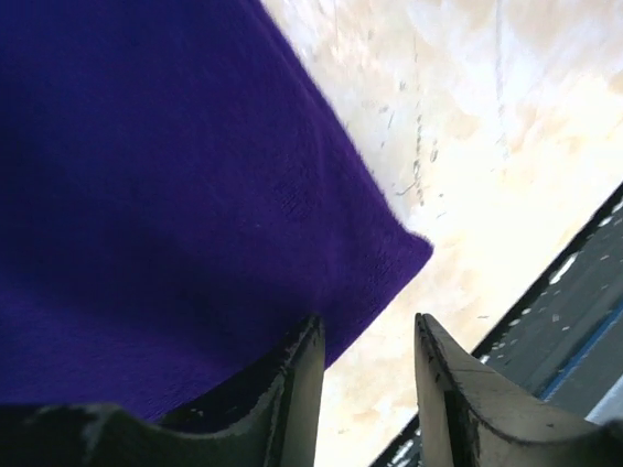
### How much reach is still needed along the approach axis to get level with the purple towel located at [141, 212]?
15 mm.

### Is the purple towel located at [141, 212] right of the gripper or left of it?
Left.

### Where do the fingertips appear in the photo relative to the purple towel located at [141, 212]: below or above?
Below.

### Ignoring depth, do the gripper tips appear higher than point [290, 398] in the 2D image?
Yes.

